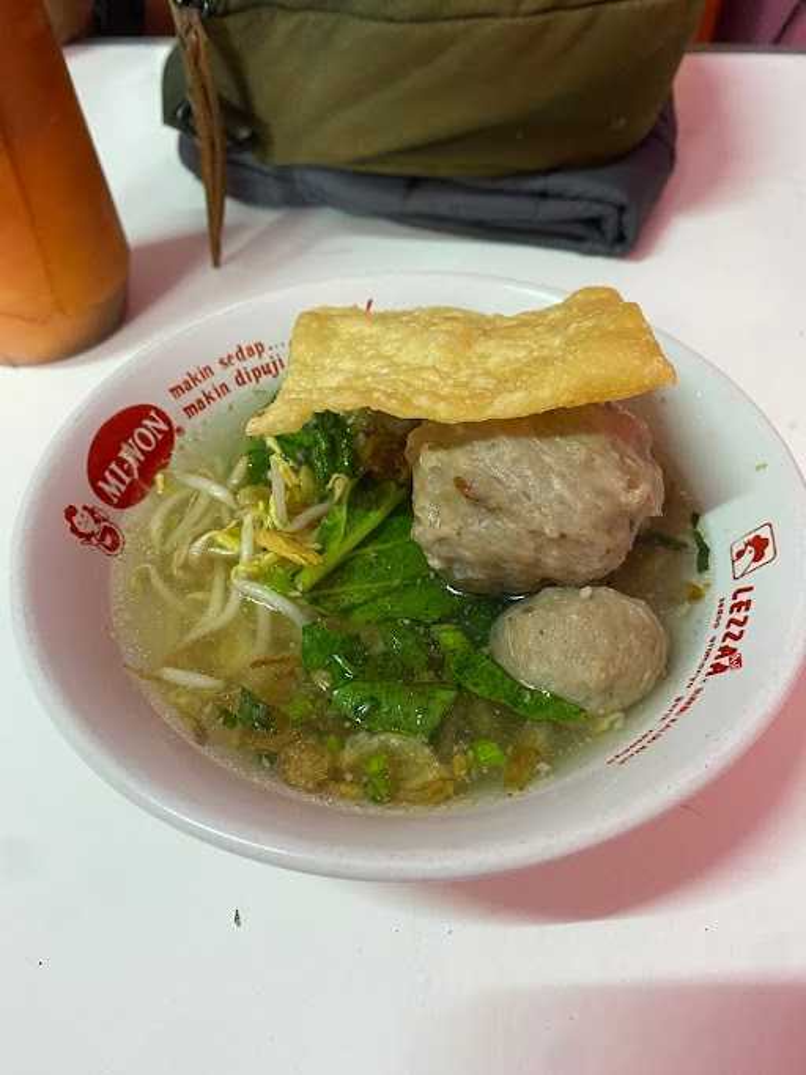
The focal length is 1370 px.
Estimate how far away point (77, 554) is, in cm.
34.8
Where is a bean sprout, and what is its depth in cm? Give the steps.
Pixel: (274, 602)
Opposite edges: (235, 581), (310, 620)
Apparent size = sqrt((310 - 235)**2 + (620 - 581)**2) = 85 px
True size ~ 2.3 cm
Depth = focal length * true size / apparent size = 1370 * 2.3 / 85 = 37.1 cm
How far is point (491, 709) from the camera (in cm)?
34.4
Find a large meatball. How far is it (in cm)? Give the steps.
Pixel: (532, 496)
Opposite edges: (416, 515), (661, 474)
Apparent size = sqrt((661 - 416)**2 + (515 - 474)**2) = 248 px
True size ~ 6.1 cm
Depth = focal length * true size / apparent size = 1370 * 6.1 / 248 = 33.7 cm
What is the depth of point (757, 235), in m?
0.485
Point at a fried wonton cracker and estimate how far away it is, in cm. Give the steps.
Pixel: (468, 361)
Opposite edges: (288, 373), (657, 348)
Apparent size = sqrt((657 - 288)**2 + (373 - 348)**2) = 370 px
True size ~ 9.0 cm
Depth = focal length * true size / apparent size = 1370 * 9.0 / 370 = 33.3 cm
